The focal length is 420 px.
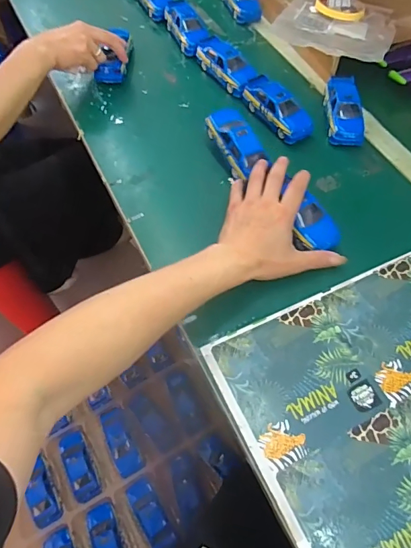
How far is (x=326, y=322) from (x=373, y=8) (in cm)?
59.2

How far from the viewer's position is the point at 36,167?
79.3 centimetres

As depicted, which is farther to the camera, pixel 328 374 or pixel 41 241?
pixel 41 241

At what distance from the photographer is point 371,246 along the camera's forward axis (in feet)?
1.738

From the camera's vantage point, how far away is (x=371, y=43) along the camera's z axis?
66.8 cm

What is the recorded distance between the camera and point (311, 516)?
375mm

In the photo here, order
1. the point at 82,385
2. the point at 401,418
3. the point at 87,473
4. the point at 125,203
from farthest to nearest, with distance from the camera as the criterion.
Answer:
the point at 87,473
the point at 125,203
the point at 401,418
the point at 82,385

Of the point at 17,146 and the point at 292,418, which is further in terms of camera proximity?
the point at 17,146

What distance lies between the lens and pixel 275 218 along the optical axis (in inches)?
19.31

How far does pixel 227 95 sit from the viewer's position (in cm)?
69.6

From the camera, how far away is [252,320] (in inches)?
18.87

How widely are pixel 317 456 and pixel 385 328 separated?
16.8 cm

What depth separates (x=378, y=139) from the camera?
65.3 cm

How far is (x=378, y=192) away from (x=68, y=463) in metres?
0.742

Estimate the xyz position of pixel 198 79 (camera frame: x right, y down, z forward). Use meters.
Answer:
(-0.011, -0.335, 0.719)

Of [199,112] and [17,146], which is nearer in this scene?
[199,112]

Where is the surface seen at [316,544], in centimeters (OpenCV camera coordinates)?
(9.8, 23.9, 36.4)

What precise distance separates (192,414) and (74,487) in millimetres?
252

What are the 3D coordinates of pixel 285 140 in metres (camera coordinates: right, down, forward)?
(0.124, -0.206, 0.633)

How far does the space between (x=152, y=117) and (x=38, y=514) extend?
0.724 metres

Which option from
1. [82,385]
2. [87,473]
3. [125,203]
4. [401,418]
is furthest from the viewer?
[87,473]

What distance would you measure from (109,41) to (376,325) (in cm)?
58.1

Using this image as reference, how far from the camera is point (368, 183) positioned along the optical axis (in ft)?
1.929
